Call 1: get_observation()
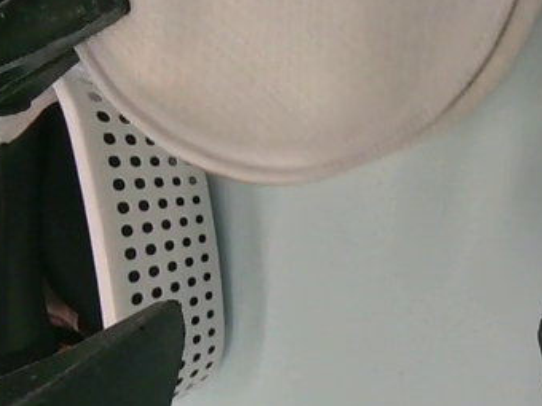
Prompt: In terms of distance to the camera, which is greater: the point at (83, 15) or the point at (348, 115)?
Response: The point at (83, 15) is the more distant one.

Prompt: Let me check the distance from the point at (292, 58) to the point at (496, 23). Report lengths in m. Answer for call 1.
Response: Just about 0.065 m.

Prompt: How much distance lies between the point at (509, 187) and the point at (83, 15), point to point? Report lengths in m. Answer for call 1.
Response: Estimated: 0.165 m.

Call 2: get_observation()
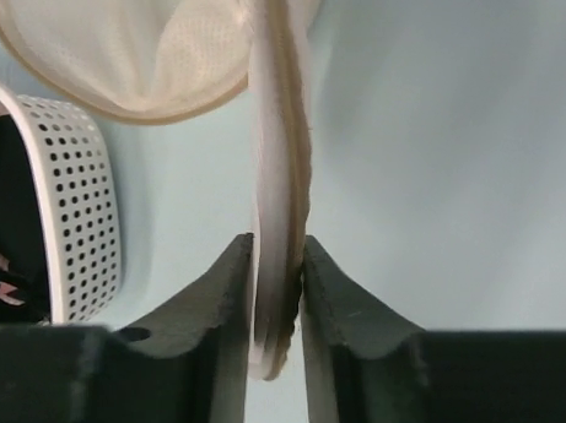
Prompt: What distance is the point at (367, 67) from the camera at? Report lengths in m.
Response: That's 0.292 m.

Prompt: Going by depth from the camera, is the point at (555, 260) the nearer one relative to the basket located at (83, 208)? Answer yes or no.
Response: Yes

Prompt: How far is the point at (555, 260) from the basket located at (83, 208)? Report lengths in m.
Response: About 0.328 m.

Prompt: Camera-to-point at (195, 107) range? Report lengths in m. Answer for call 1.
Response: Estimated at 0.222 m.

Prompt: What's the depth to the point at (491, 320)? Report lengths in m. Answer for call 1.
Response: About 0.247 m from the camera.

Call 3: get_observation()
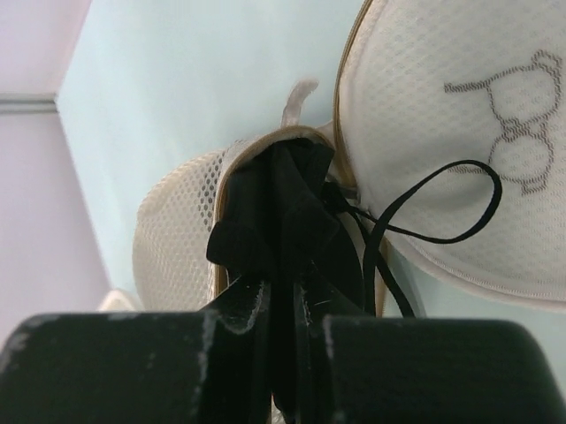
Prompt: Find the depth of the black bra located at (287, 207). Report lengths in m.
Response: Estimated at 0.111 m.

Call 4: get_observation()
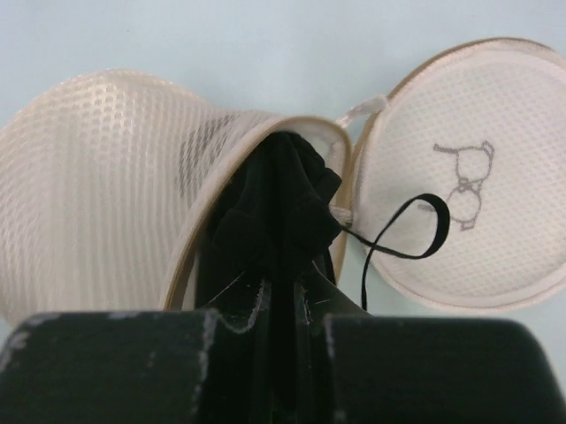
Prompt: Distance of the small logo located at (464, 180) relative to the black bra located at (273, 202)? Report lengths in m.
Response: Somewhere around 0.171 m.

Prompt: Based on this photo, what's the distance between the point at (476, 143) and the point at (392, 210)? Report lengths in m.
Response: I'd say 0.075 m.

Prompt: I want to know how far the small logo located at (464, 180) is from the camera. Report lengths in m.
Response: Estimated at 0.232 m.

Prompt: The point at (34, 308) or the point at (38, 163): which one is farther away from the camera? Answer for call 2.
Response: That's the point at (34, 308).

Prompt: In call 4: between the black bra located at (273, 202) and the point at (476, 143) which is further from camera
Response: the point at (476, 143)

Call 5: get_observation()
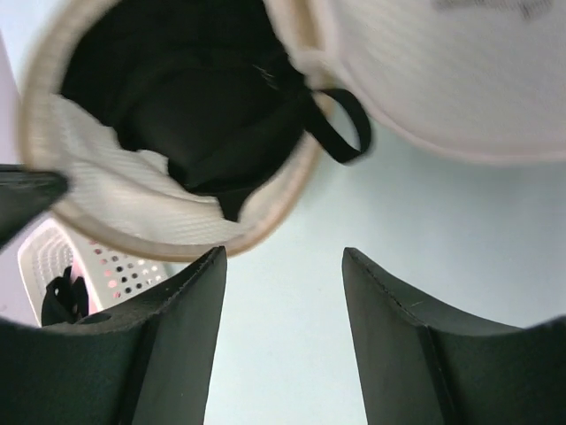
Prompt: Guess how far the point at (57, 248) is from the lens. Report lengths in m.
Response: Approximately 0.503 m.

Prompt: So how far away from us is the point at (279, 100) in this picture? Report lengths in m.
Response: Around 0.168 m.

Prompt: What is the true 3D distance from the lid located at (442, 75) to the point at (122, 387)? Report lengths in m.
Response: approx 0.158 m

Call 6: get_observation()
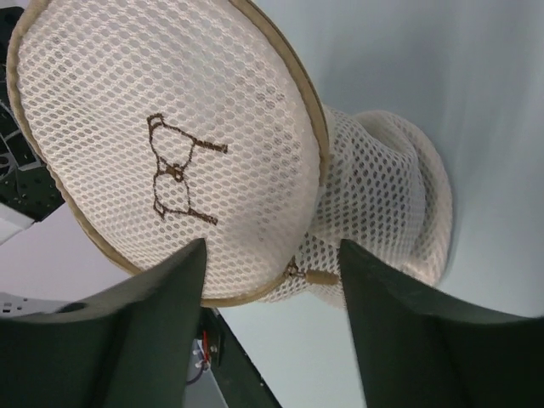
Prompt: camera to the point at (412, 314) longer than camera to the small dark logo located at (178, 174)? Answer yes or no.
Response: No

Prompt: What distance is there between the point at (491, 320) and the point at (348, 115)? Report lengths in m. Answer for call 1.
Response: 0.114 m

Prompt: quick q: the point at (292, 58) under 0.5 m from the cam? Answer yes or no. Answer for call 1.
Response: Yes

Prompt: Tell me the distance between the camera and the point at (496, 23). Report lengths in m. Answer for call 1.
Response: That's 0.168 m.

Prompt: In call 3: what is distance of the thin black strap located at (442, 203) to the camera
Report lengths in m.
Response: Maybe 0.178 m.

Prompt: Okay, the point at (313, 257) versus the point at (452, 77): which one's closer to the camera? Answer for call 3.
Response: Should be the point at (313, 257).

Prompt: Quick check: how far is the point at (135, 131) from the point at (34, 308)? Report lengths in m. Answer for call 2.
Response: Around 0.204 m.

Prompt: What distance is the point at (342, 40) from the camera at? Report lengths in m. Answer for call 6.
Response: It's 0.296 m away.

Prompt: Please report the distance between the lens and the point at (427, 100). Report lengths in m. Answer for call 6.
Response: The camera is 0.222 m from the point at (427, 100).

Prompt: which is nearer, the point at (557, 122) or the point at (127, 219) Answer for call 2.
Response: the point at (557, 122)

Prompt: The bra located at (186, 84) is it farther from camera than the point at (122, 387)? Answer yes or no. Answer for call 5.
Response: Yes

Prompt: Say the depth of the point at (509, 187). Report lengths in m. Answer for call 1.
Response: 0.233 m, roughly.

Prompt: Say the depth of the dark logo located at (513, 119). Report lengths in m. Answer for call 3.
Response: That's 0.150 m.

